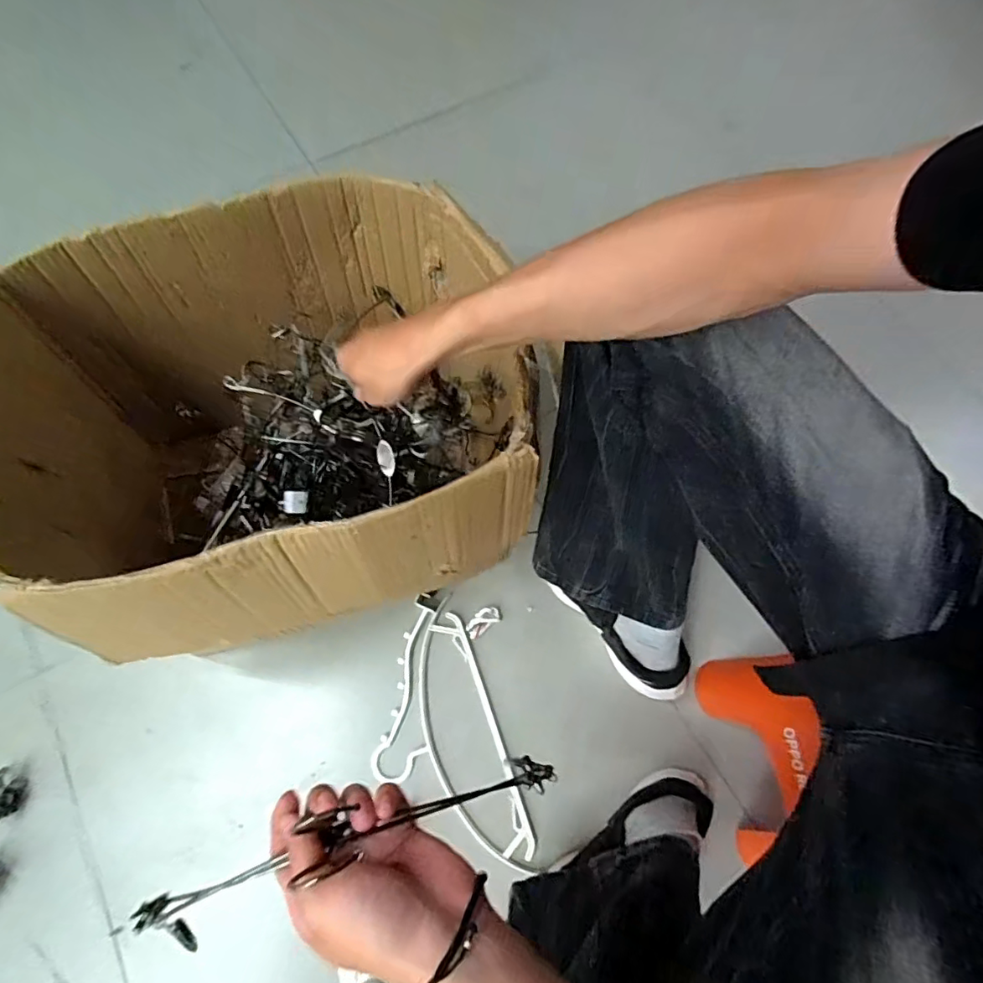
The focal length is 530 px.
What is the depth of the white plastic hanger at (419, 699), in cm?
75.6
